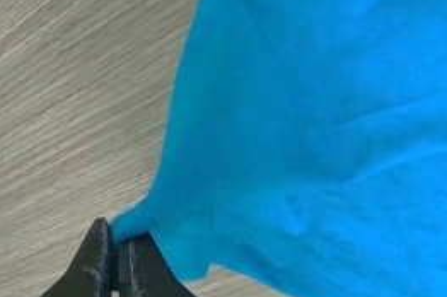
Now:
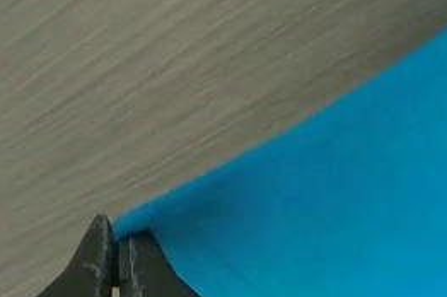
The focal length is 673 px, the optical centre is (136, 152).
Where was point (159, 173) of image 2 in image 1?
[20, 182]
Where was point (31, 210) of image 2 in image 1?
out of view
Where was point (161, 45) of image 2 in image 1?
out of view
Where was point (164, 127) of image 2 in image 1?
[15, 126]
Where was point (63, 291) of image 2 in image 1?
on the gripper
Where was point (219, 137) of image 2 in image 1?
[88, 142]
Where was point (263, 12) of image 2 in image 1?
out of view
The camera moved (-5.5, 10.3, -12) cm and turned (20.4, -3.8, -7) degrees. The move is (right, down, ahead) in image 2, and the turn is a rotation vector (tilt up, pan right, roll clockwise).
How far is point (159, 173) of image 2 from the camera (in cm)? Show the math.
Same point in image 1: (20, 182)
Lens distortion: small
Without the rotation = (20, 182) rotated by (-20.4, 3.8, 7) degrees = (40, 422)
Disparity in y = 422 − 173 = 249 px
Pixels from centre = 422 − 152 = 270 px
Depth = (focal length × move down − pixels from centre × move ahead) / disparity = (673 × 10.3 − 270 × (-12)) / 249 = (6931.9 − (-3240)) / 249 = 10171.9 / 249 = 40.9 cm
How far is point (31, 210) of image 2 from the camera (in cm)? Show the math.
Same point in image 1: out of view, so can't triangulate
Estimated depth ≈ 45.6 cm
